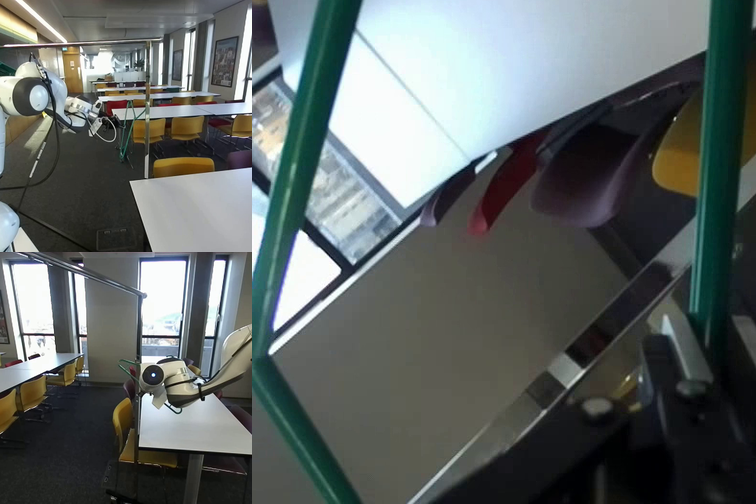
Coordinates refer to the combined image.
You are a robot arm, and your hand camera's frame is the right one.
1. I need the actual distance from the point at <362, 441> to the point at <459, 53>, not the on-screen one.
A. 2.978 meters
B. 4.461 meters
A. 2.978 meters
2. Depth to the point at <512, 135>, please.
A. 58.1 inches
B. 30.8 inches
A. 58.1 inches
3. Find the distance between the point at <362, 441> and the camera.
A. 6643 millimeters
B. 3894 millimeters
B. 3894 millimeters
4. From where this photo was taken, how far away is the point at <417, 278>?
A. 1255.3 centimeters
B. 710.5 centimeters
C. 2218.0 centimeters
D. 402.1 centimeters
D. 402.1 centimeters
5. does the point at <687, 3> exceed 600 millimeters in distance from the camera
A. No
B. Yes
B. Yes
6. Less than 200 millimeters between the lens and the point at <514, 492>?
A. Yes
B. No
A. Yes
